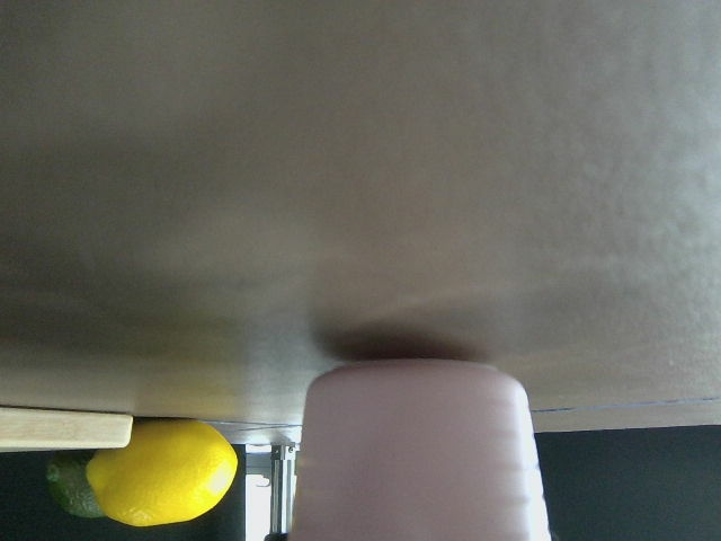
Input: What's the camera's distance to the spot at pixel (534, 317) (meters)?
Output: The spot at pixel (534, 317) sits about 0.100 m away.
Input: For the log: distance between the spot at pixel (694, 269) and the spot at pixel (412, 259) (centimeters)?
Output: Looks like 4.2 cm.
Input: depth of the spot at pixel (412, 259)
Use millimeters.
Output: Its depth is about 69 mm.
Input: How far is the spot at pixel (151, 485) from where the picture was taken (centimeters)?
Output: 29.1 cm from the camera.
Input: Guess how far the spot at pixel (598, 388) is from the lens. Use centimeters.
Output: I'd estimate 21.9 cm.
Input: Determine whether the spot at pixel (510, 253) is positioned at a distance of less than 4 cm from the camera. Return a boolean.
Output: False
